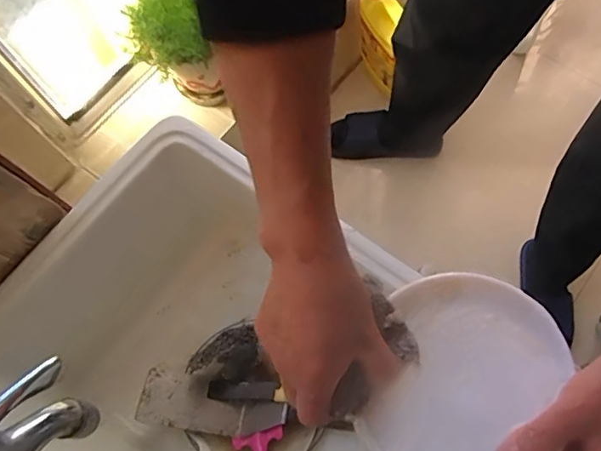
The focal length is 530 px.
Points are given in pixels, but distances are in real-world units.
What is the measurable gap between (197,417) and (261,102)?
52.9 cm

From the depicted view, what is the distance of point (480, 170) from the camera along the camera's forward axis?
103.9 cm

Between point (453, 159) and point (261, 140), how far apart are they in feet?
2.668

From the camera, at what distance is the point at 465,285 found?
1.290 ft

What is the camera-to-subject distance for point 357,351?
0.343 m

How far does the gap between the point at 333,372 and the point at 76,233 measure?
0.403m

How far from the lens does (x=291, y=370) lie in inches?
13.66

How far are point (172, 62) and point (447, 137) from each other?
20.36 inches

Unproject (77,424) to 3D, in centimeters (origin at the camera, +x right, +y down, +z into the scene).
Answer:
(-12.1, 11.1, 30.4)

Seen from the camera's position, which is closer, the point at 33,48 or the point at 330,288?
the point at 330,288

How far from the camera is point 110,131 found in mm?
1026

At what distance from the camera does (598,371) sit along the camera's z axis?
325 millimetres

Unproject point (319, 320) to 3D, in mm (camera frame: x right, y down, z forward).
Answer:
(13, 60, 327)

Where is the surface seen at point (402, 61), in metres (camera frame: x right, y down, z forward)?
(0.166, -0.257, 0.849)

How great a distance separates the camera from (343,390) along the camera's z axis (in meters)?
0.350

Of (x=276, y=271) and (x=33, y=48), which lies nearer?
(x=276, y=271)

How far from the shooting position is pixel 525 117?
100.1 cm

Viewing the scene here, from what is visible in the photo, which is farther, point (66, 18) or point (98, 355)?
point (66, 18)

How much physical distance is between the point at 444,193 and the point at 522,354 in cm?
70.9

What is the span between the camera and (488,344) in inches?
14.97

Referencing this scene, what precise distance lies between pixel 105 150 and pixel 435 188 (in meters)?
0.617

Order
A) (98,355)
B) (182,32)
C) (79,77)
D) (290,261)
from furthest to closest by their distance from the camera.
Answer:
1. (79,77)
2. (182,32)
3. (98,355)
4. (290,261)

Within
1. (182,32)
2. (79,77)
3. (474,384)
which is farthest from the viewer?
(79,77)
